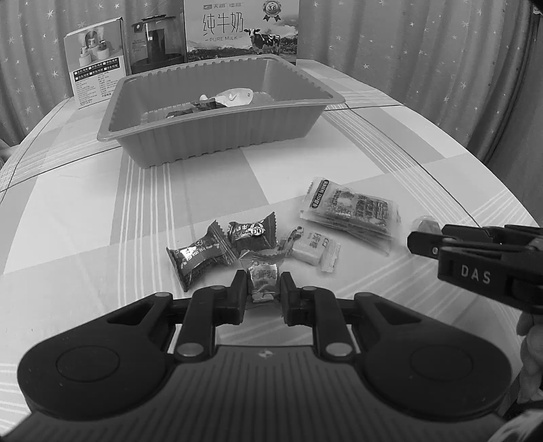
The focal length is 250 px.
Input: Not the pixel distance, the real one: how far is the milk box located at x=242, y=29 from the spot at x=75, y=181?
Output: 0.473 meters
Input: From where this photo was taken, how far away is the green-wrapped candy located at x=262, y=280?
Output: 0.141 meters
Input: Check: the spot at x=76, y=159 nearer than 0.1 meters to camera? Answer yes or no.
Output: no
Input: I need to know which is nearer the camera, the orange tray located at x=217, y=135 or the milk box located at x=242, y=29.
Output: the orange tray
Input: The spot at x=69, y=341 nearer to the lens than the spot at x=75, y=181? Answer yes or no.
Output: yes
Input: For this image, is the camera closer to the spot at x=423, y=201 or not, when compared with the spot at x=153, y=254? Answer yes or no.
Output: no
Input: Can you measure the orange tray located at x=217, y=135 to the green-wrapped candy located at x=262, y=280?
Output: 0.176 meters
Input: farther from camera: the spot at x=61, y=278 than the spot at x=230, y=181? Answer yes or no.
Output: no
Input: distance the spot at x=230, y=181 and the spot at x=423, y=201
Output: 0.210 meters
